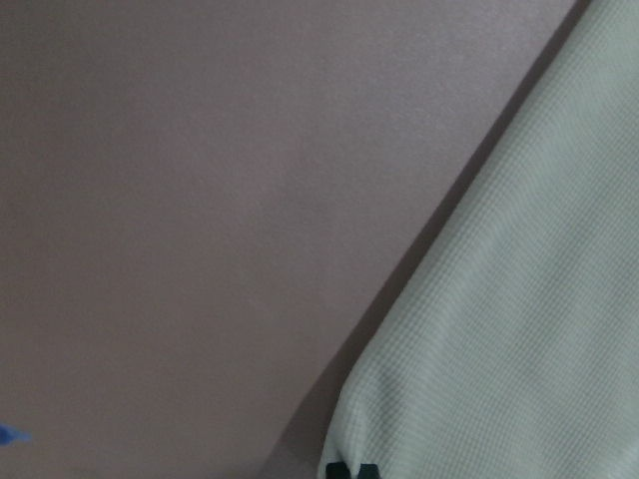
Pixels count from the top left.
Where along the depth axis is point [161, 221], counting from the camera? Measure in inches. Number only.

5.2

Estimate depth: point [202, 456]. Measure in inches. Number only.

5.9

Estimate depth: point [97, 238]. Measure in inches. Number only.

5.0

